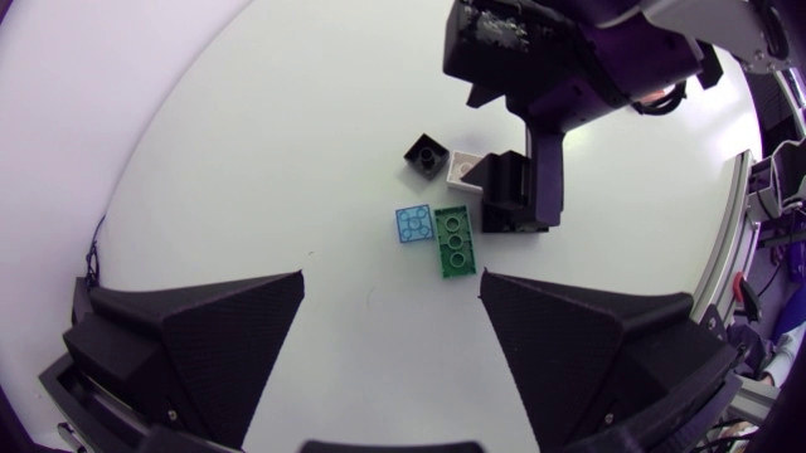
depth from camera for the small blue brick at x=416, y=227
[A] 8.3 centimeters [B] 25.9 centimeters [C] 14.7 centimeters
B

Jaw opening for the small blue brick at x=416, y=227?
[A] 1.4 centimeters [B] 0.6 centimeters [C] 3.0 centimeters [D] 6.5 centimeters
C

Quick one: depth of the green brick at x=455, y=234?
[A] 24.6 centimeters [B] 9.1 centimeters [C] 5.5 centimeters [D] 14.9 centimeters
A

